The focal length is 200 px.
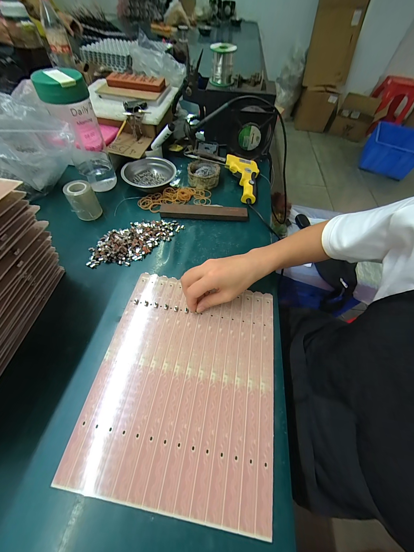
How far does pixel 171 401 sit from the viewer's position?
262 mm

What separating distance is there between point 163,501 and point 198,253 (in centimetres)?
34.8

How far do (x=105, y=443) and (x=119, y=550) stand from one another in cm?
9.1

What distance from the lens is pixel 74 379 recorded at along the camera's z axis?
0.280 metres

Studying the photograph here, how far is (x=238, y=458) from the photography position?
236 millimetres

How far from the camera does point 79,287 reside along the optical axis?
356 millimetres

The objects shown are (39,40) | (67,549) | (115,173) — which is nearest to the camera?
(67,549)

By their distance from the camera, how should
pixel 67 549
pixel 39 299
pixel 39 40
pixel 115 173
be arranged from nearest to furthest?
pixel 67 549 → pixel 39 299 → pixel 115 173 → pixel 39 40

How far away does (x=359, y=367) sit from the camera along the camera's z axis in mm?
228

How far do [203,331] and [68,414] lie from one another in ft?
0.669

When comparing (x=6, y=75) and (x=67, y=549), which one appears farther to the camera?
(x=6, y=75)

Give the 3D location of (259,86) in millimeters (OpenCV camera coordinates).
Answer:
(139, -502, 532)

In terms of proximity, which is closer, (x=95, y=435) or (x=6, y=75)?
(x=95, y=435)

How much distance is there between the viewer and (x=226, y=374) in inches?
11.08

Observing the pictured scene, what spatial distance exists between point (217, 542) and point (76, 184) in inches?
22.67

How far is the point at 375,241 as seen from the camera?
25.8cm

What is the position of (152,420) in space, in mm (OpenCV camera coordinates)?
(-69, 181, 252)

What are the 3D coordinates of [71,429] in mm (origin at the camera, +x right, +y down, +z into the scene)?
(-167, 190, 249)

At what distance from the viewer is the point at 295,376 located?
14.27 inches

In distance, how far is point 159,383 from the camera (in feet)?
0.896

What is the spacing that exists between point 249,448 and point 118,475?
153 mm

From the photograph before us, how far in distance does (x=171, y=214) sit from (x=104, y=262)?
0.579 ft
